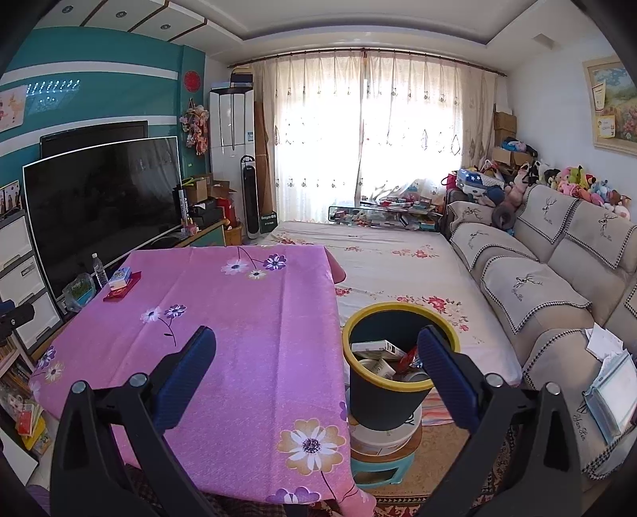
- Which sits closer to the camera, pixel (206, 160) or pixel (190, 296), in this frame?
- Closer: pixel (190, 296)
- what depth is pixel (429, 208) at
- Pixel (429, 208) sits about 2.48 m away.
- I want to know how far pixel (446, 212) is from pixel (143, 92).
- Somewhere around 3.29 m.
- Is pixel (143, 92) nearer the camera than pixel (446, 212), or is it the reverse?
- Pixel (143, 92), by the look of it.
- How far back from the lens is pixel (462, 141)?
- That's 2.24 m.
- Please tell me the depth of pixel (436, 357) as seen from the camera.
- Pixel (436, 357) sits about 0.09 m away.
